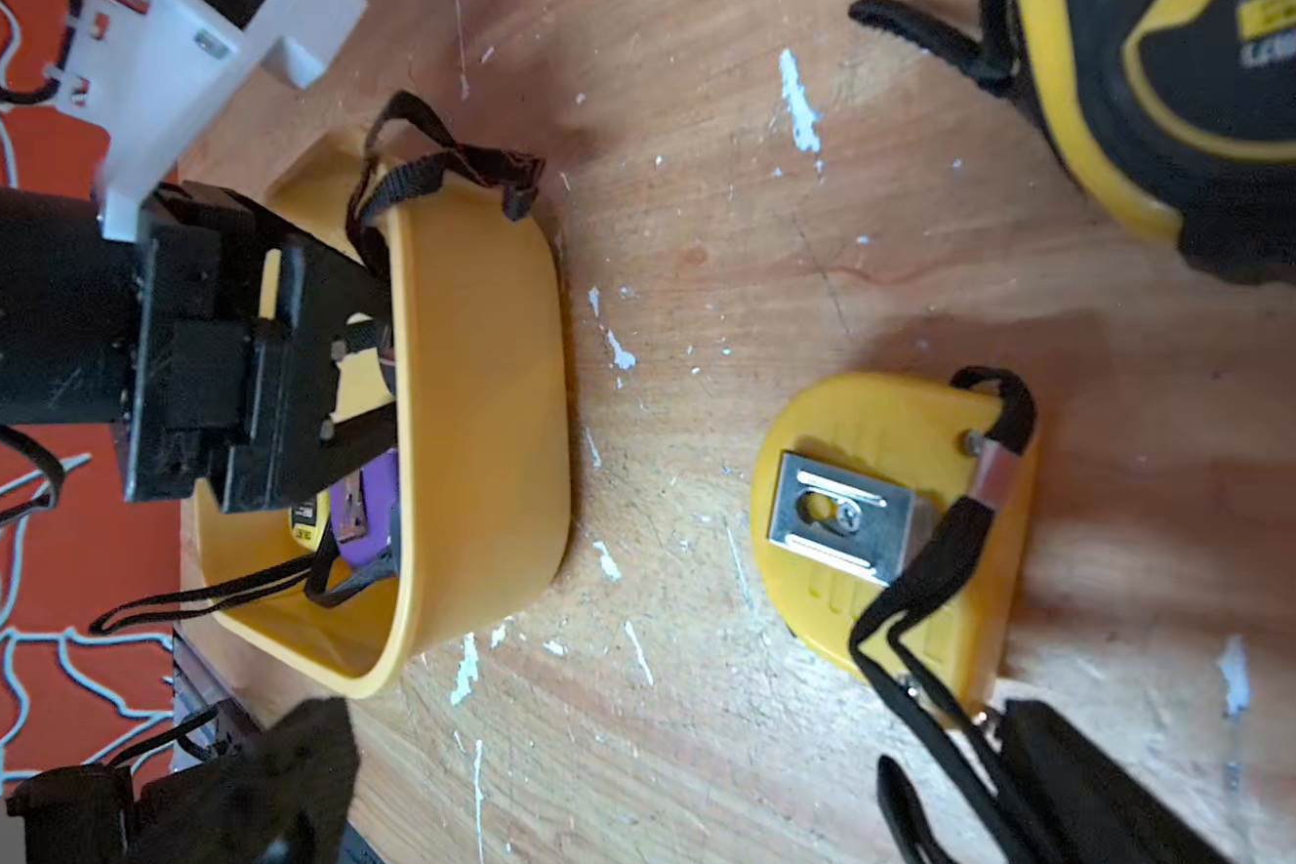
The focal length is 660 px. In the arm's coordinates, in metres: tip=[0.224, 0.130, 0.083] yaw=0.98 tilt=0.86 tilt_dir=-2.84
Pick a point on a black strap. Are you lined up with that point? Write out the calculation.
Black strap: pixel (401, 188)
Going straight down, the gripper lands at: (845, 651)
Error right in the picture ≈ -0.112 m
Error up in the picture ≈ 0.099 m
Picture right, in the arm's axes = (cos(yaw), sin(yaw)) = (cos(0.98), sin(0.98)) = (0.557, 0.830)
Picture up, in the arm's axes = (-sin(yaw), cos(yaw)) = (-0.830, 0.557)
Move = error right × picture right + error up × picture up = -0.112 × (0.557, 0.830) + 0.099 × (-0.830, 0.557) = (-0.145, -0.038) m
Target = tip + move = (0.224, 0.130) + (-0.145, -0.038) = (0.079, 0.092) m
Length of the move = √((-0.145)² + (-0.038)²) = 0.150 m
Lined up (within 0.02 m)? 0.150 ≥ 0.02, so no
